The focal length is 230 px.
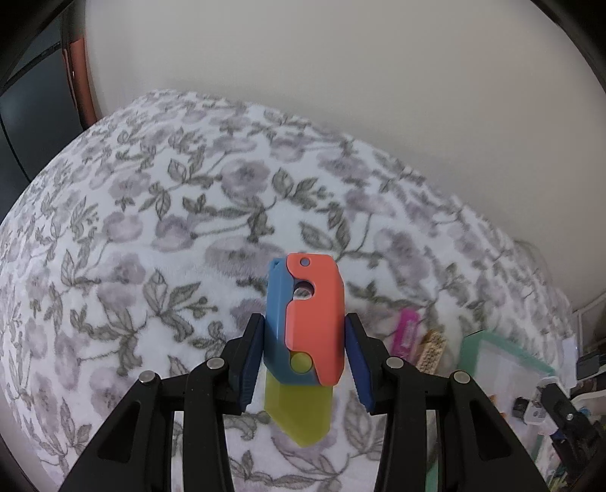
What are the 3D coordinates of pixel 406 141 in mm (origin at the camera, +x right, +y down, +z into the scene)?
(182, -208, 339)

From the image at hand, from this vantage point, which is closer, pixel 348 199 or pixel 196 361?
pixel 196 361

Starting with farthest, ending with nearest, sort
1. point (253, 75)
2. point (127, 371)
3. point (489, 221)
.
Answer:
point (253, 75)
point (489, 221)
point (127, 371)

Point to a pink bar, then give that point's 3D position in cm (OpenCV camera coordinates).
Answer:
(406, 335), at (9.7, 7.0, 19.3)

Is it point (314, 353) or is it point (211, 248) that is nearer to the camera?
point (314, 353)

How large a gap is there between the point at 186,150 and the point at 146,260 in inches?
7.48

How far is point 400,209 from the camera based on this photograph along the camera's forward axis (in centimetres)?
28.5

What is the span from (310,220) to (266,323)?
160mm

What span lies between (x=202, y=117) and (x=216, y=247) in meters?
0.301

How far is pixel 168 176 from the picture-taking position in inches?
10.32

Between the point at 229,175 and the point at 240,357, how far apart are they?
250 millimetres

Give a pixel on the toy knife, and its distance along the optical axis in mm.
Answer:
[307,322], 110 mm

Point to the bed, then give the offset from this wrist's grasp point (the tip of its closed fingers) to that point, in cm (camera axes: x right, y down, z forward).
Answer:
(151, 226), offset (-16.9, -7.2, 9.0)

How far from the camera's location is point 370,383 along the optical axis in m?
0.069

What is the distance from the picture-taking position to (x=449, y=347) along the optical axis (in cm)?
20.2

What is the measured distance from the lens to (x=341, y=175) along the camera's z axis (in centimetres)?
30.1

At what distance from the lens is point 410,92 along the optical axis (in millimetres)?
274

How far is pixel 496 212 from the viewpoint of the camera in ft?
1.075

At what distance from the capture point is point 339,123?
372 millimetres

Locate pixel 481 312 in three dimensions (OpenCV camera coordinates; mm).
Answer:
(224, 65, 222)
